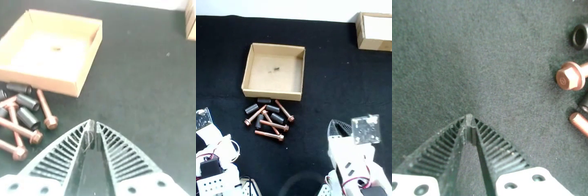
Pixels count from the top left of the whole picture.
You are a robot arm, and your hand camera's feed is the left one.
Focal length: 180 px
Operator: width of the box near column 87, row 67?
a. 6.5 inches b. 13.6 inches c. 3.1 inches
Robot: a. 6.5 inches
